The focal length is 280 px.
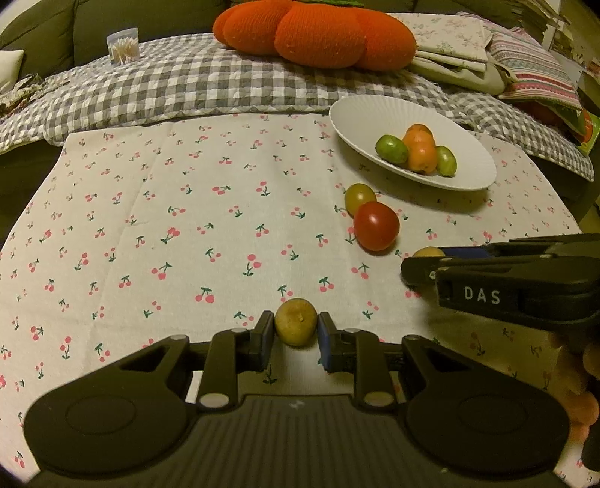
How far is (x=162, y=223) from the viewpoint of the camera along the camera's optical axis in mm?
223

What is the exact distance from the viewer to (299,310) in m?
0.14

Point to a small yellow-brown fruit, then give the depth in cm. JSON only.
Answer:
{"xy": [296, 322], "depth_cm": 14.2}

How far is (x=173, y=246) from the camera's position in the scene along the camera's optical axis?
0.21 meters

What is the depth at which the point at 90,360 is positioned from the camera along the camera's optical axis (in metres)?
0.14

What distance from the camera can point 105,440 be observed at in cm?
3.8

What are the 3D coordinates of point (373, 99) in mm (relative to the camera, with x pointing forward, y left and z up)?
(341, -108, 215)

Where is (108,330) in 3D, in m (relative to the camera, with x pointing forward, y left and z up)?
(0.159, 0.133, -0.055)

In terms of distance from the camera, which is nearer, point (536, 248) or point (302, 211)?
point (536, 248)

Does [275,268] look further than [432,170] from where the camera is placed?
No

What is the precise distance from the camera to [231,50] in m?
0.38

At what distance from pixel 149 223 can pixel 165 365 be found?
0.18 metres

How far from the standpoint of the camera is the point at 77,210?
0.23 meters

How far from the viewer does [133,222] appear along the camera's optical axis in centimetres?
22.1

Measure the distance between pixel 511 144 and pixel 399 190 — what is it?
0.33m

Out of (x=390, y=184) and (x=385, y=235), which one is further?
(x=390, y=184)

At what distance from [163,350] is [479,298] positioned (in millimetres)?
125

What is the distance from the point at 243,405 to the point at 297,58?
1.320 feet
